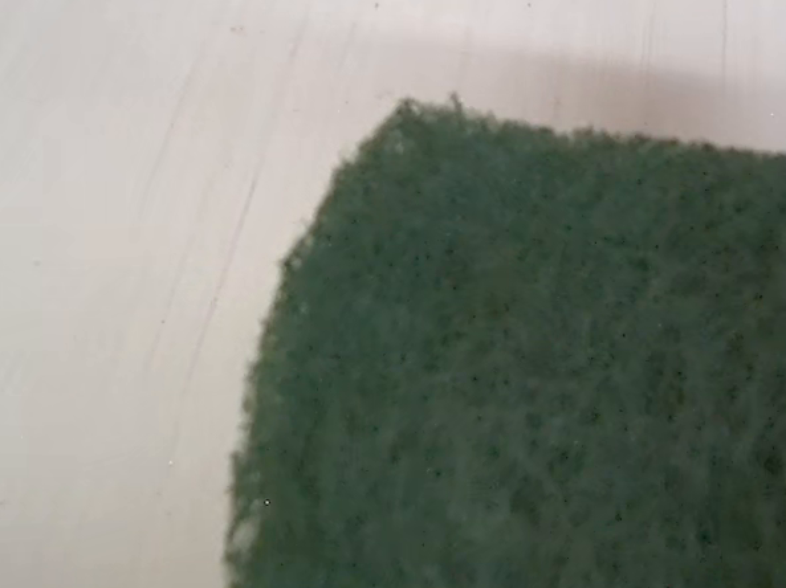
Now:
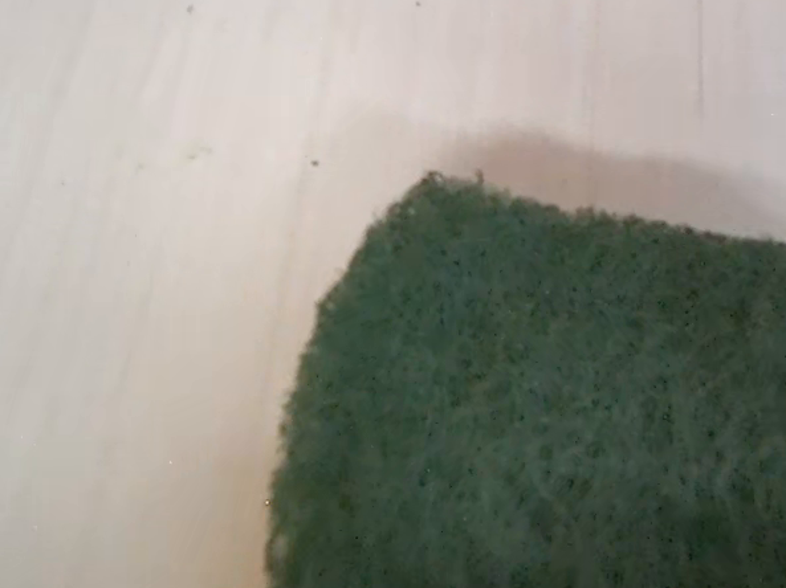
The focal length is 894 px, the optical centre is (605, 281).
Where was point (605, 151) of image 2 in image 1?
[655, 105]
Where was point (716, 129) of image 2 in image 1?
[733, 93]
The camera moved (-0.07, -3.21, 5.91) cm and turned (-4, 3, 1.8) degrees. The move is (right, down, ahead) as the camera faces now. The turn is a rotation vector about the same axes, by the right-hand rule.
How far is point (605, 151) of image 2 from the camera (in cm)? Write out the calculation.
Match in image 1: (655, 105)
Lens distortion: small, but non-square pixels can throw off triangulation
Depth by eye ≈ 13.8 cm
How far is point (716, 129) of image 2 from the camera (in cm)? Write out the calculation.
Match in image 1: (733, 93)
Lens distortion: small, but non-square pixels can throw off triangulation
Depth by eye ≈ 14.2 cm
